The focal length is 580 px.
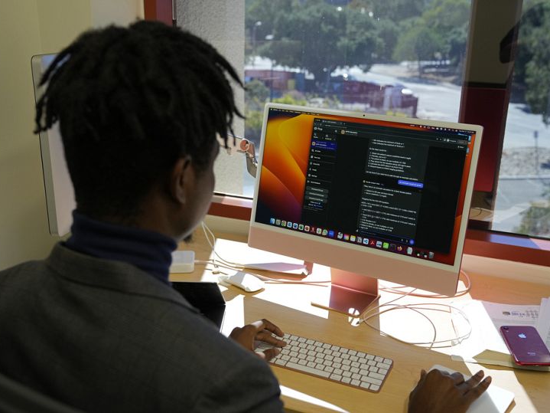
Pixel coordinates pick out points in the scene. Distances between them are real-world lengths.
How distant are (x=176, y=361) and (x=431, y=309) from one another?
3.21 feet

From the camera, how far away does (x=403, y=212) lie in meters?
1.39

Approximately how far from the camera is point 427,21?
1.88 metres

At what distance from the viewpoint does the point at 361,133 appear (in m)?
1.43

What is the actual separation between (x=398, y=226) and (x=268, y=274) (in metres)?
0.45

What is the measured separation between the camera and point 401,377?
1197mm

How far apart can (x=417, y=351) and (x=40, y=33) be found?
1567mm

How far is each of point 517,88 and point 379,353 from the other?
1.00 metres

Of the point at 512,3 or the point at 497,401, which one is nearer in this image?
the point at 497,401

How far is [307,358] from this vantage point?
1.24m

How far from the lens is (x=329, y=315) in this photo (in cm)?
145

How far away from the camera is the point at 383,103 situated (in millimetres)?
2023

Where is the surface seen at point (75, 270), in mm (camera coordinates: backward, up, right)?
(-765, -84, -261)

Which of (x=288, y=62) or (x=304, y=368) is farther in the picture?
(x=288, y=62)

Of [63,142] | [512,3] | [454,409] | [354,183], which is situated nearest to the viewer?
[63,142]

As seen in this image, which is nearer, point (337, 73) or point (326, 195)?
point (326, 195)

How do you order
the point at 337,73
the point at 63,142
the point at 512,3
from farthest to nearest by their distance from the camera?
the point at 337,73 → the point at 512,3 → the point at 63,142

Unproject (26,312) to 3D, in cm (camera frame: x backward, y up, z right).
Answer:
(-77, -14, -33)

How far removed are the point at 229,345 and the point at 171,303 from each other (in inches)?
3.6

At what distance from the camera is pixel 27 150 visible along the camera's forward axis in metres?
1.95

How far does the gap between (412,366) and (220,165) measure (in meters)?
1.24

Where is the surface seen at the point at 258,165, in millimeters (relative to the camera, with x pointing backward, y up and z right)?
(-1581, 110, -46)

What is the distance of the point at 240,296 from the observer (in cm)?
153
